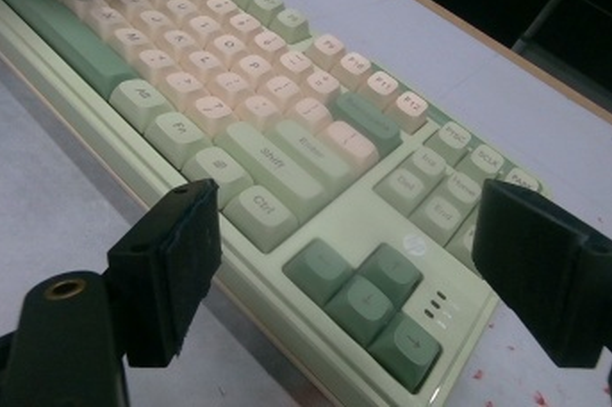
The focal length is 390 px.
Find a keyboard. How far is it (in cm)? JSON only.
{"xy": [184, 70], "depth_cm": 18.0}
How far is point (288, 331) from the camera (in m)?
0.126
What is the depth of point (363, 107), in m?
0.188
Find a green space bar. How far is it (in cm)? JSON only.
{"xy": [99, 63], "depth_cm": 16.1}
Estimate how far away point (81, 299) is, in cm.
6.3
